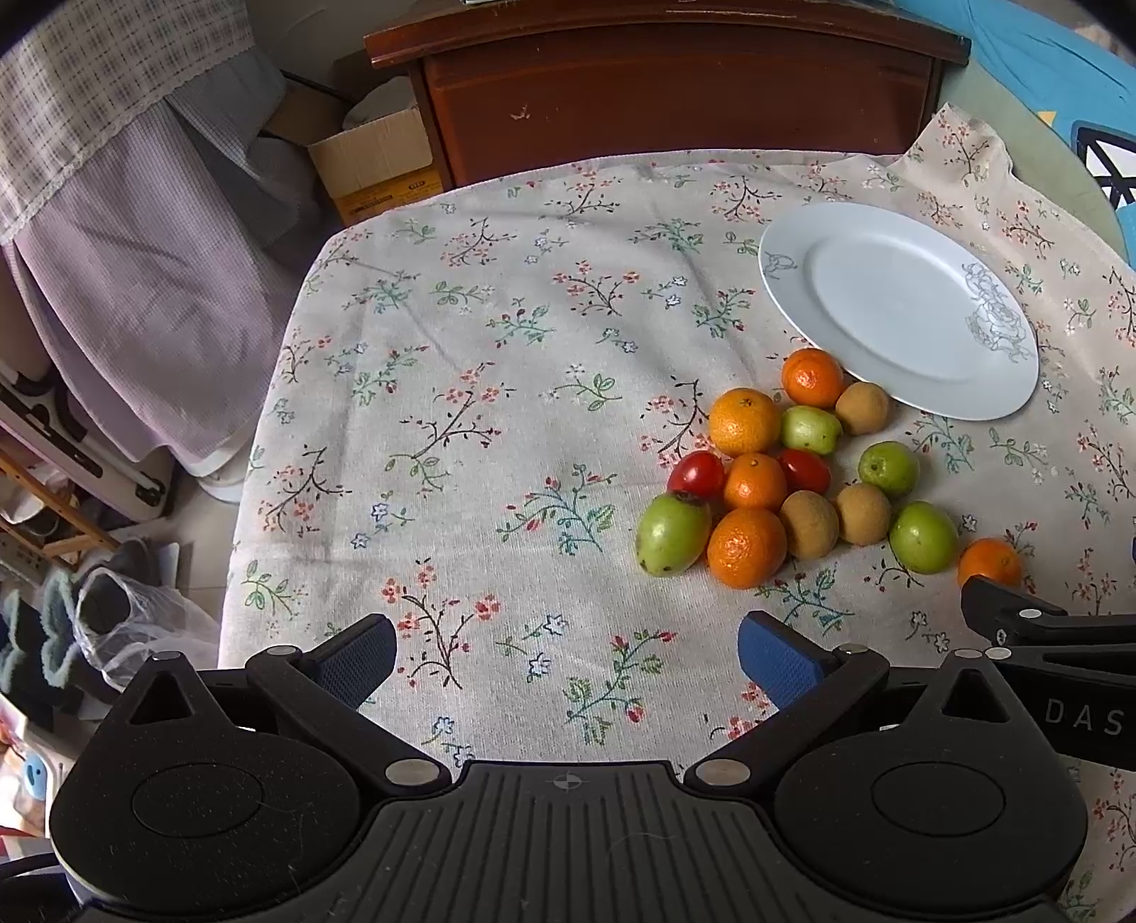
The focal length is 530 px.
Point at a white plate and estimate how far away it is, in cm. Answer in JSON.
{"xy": [870, 283], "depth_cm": 28.6}
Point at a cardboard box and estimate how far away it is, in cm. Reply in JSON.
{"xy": [373, 167], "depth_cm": 44.2}
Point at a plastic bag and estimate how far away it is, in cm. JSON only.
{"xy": [135, 623], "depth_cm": 40.4}
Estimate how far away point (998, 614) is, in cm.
11.9
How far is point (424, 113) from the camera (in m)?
0.318
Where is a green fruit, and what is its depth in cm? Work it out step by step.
Location: (672, 533)
Endpoints: (658, 575), (686, 492)
Size in the image = √((686 − 658)² + (575 − 492)²) = 88 px
Real size ≈ 3.4 cm
Depth = focal length × real size ÷ size in the image = 530 × 3.4 ÷ 88 = 20.5 cm
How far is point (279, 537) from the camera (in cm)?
23.8
